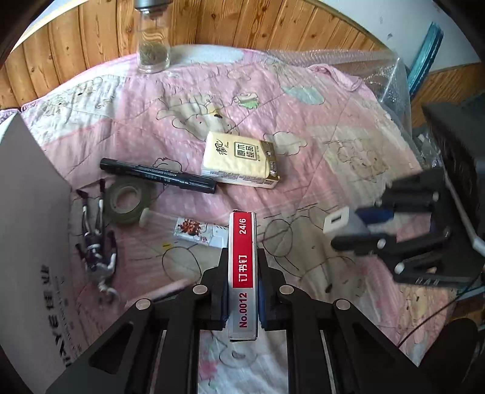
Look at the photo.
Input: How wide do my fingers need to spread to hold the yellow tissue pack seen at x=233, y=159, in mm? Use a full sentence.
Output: The yellow tissue pack seen at x=233, y=159 is roughly 71 mm across.
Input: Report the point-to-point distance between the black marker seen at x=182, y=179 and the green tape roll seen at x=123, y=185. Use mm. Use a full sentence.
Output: Going straight from the black marker seen at x=182, y=179 to the green tape roll seen at x=123, y=185 covers 64 mm.
